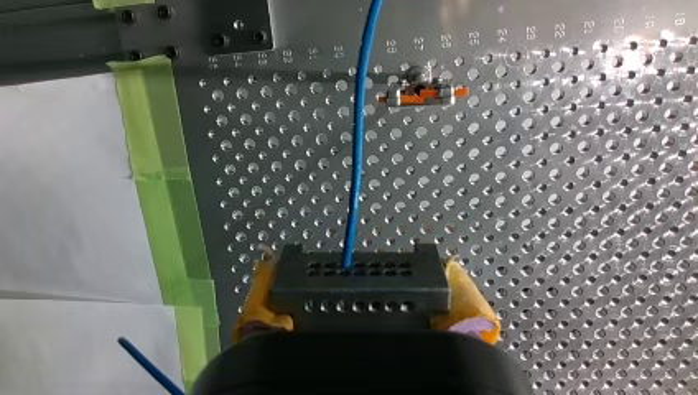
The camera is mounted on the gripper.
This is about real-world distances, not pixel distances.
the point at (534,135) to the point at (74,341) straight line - 466 millimetres
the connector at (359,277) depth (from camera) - 120 millimetres
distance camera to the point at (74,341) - 491 millimetres
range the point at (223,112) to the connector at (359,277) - 315 millimetres
